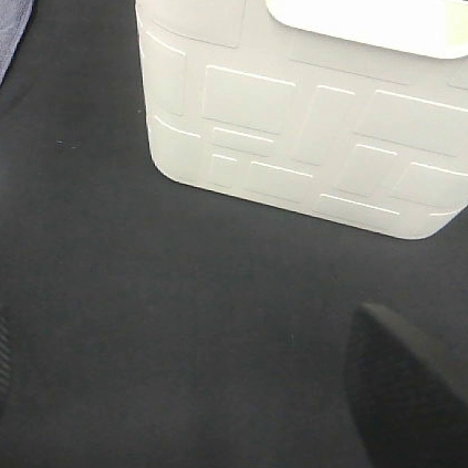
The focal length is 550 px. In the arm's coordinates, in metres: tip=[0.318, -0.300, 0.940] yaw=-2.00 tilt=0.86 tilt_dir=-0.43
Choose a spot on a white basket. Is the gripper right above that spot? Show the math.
White basket: pixel (288, 103)
Where the gripper would land: (167, 436)
Error right in the picture ≈ 0.060 m
Error up in the picture ≈ 0.152 m
Picture right, in the arm's axes = (cos(yaw), sin(yaw)) = (cos(-2.00), sin(-2.00)) = (-0.416, -0.909)
Picture up, in the arm's axes = (-sin(yaw), cos(yaw)) = (0.909, -0.416)
Move = error right × picture right + error up × picture up = 0.060 × (-0.416, -0.909) + 0.152 × (0.909, -0.416) = (0.113, -0.118) m
New position = tip + move = (0.318, -0.300) + (0.113, -0.118) = (0.431, -0.418) m
Distance to move = √(0.113² + (-0.118)²) = 0.163 m
Lined up (within 0.02 m)? 0.163 ≥ 0.02, so no
